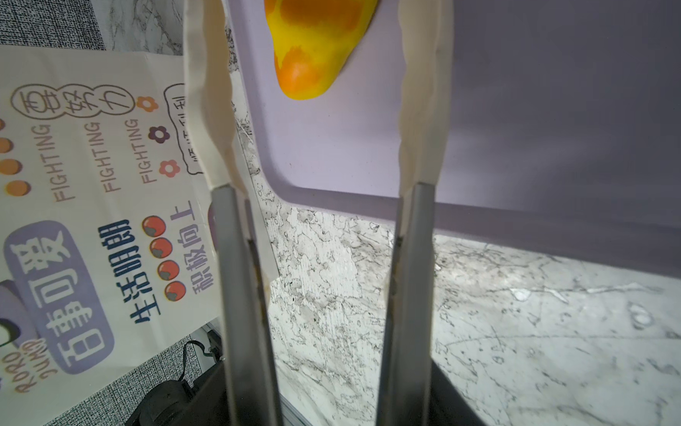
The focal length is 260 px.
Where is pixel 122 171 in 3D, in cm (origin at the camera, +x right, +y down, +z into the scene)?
(-15.2, -2.7, 17.2)

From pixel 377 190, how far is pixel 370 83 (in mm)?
56

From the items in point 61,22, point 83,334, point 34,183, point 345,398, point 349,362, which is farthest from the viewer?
point 61,22

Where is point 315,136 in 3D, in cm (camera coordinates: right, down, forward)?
(-1.8, -4.9, 17.4)

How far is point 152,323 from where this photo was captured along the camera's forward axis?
192mm

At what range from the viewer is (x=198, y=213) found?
0.210 meters

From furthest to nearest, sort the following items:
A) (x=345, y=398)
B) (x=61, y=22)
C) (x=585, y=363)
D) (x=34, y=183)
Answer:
(x=61, y=22) > (x=345, y=398) > (x=34, y=183) > (x=585, y=363)

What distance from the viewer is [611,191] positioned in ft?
0.305

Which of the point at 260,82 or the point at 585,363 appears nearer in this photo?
the point at 585,363

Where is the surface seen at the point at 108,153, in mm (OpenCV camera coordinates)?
(-158, -38, 167)

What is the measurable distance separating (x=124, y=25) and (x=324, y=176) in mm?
427

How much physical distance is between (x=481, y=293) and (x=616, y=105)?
0.298 ft

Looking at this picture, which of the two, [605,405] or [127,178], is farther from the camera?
[127,178]

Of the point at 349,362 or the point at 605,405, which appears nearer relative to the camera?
the point at 605,405

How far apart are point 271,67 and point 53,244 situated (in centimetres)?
17.2

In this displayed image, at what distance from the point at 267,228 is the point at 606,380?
24.1 cm

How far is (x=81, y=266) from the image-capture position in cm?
15.9

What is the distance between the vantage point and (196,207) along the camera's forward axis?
0.209 metres

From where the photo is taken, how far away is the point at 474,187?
4.76 inches

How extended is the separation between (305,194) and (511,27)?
5.69 inches

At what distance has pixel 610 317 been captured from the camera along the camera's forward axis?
0.355 feet

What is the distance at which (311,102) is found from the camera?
0.543 ft

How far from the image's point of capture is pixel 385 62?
12.7 cm
